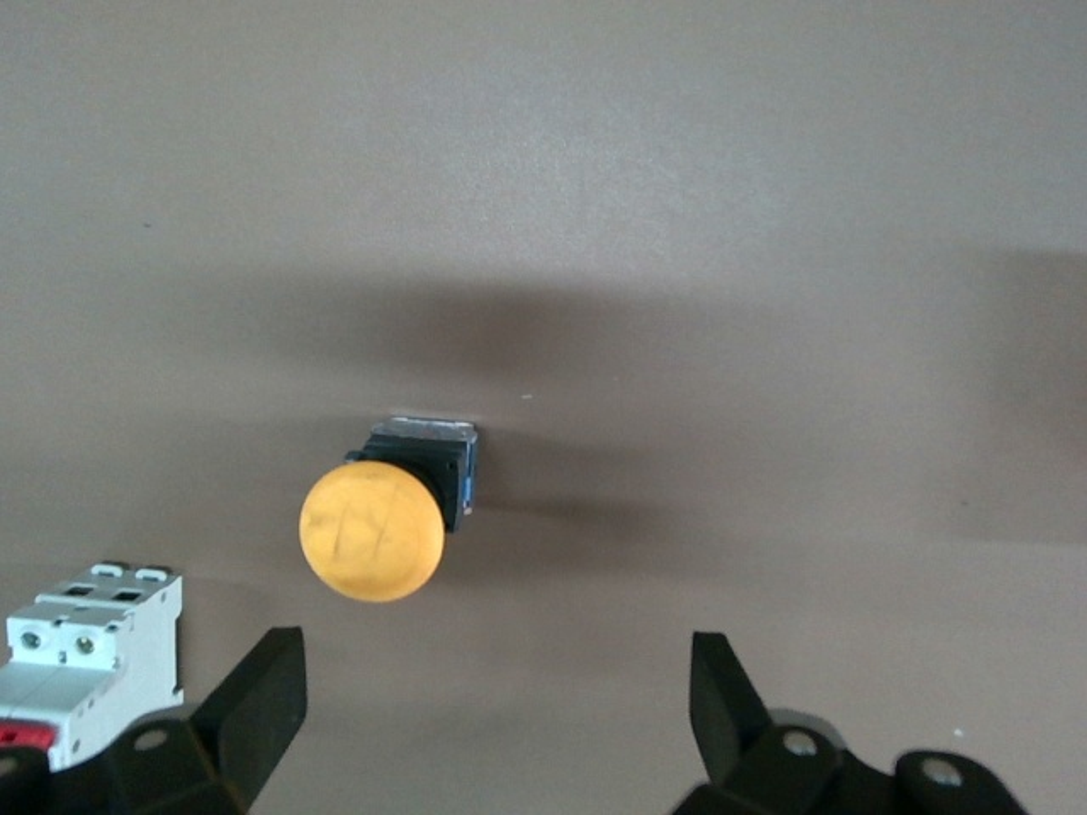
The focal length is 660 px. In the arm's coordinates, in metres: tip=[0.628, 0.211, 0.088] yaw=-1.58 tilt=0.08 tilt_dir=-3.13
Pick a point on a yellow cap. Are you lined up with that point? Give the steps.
Yellow cap: pixel (374, 530)
Where the gripper would land: (517, 515)
Gap right in the image ≈ -0.034 m
Gap up in the image ≈ 0.026 m, after correcting for the viewing angle (in raw pixels, the point is below the landing spot)
Image right, in the arm's axes = (cos(yaw), sin(yaw)) = (cos(-1.58), sin(-1.58)) = (-0.009, -1.000)
Image up, in the arm's axes = (-sin(yaw), cos(yaw)) = (1.000, -0.009)
Move = gap right × image right + gap up × image up = -0.034 × (-0.009, -1.000) + 0.026 × (1.000, -0.009) = (0.026, 0.034) m
New position = tip + move = (0.628, 0.211) + (0.026, 0.034) = (0.654, 0.245) m
Distance to move = √(0.026² + 0.034²) = 0.043 m
Lined up (within 0.02 m)? 0.043 ≥ 0.02, so no
